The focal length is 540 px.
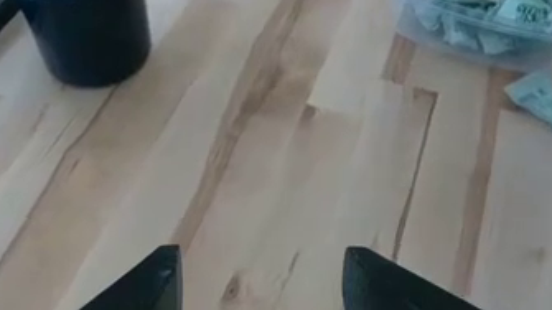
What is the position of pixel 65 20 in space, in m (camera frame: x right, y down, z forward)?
(-0.143, -0.091, 0.351)

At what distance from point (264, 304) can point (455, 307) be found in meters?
0.235

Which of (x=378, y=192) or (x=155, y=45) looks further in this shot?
(x=155, y=45)

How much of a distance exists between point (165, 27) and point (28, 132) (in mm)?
146

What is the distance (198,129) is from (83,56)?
0.100 meters

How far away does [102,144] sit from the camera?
0.370 metres

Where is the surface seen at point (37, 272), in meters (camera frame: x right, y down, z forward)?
(-0.146, 0.072, 0.309)

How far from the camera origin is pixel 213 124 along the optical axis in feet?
1.263

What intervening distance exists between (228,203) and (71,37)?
160 millimetres

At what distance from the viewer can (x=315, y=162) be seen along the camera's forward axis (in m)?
0.367

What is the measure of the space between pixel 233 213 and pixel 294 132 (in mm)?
78

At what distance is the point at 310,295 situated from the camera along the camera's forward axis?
30.9cm

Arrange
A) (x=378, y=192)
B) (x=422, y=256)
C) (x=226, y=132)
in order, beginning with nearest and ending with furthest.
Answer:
(x=422, y=256), (x=378, y=192), (x=226, y=132)

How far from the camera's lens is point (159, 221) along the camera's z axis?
13.16 inches

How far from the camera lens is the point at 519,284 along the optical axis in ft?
1.048

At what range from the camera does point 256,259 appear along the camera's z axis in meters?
0.321

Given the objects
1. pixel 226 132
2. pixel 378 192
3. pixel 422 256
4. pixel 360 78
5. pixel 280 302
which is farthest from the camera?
pixel 360 78

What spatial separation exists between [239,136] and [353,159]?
0.080 m

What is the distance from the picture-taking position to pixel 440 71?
0.423 m

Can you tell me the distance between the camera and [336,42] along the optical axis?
441 mm

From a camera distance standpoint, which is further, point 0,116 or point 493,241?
point 0,116

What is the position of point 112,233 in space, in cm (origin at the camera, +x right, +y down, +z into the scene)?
(-10.4, 5.0, 32.8)

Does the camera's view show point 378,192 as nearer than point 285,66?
Yes
